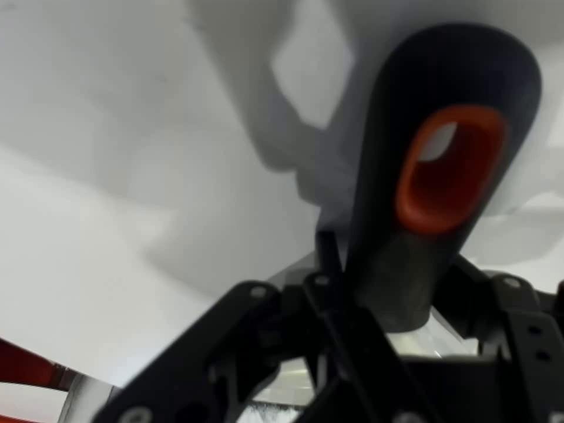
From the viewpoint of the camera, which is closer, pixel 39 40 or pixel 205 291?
pixel 39 40

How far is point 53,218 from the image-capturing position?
168mm

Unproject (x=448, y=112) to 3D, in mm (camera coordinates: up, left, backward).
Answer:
(20, -33, -85)

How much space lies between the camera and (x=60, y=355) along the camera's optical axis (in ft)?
0.978

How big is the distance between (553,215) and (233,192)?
0.356ft

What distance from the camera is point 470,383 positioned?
0.087 metres

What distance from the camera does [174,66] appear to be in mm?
110

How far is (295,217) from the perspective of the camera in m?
0.155

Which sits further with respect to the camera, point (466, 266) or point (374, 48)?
point (466, 266)

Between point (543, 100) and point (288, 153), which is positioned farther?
point (288, 153)

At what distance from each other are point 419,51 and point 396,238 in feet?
0.154

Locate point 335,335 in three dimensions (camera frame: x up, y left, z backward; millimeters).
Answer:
(-27, -12, -94)

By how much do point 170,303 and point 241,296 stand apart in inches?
4.53

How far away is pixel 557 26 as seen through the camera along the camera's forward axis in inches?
3.67

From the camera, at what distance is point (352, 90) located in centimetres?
11.1

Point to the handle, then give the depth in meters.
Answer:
[443,70], 0.083 meters

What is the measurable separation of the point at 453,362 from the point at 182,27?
98mm

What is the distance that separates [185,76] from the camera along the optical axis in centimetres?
11.2
